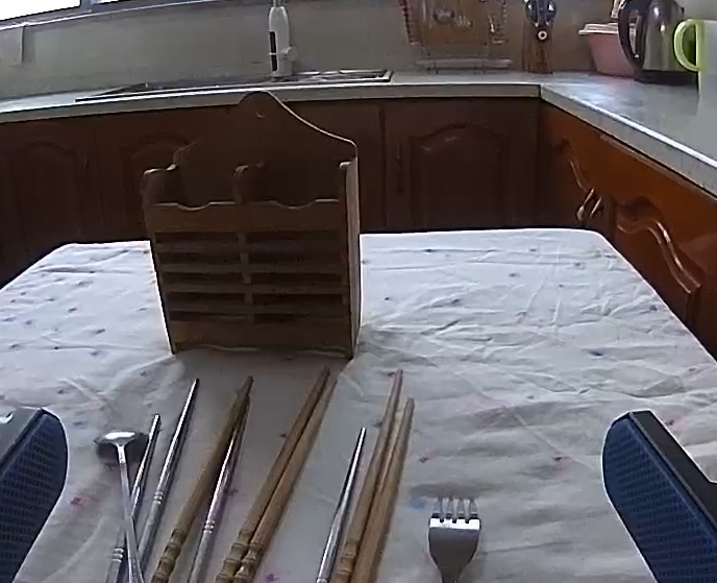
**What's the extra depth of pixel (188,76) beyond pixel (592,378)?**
Around 127.8 cm

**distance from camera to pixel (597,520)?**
Around 25.1 cm

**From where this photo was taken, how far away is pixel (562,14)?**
Around 147.4 cm

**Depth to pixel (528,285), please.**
Around 48.4 cm

